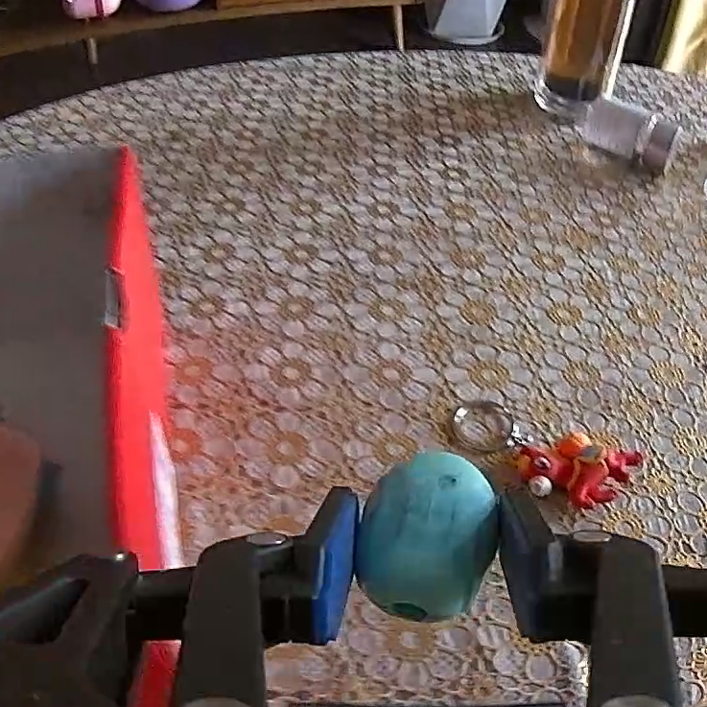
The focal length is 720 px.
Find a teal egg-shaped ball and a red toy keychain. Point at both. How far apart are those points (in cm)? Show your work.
Teal egg-shaped ball: at (426, 540), depth ≈ 13.3 cm
Red toy keychain: at (576, 466), depth ≈ 30.8 cm
Gap in the image plane ≈ 6.8 cm
Depth gap = 30.8 − 13.3 = 17.5 cm
Straight-line distance = √(gap in the image plane² + depth gap²) = √(6.8² + 17.5²) = 18.8 cm
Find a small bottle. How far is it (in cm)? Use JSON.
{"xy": [591, 3], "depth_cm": 49.7}
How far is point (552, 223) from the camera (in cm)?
46.1
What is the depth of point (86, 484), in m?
0.28
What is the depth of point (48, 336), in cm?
33.6
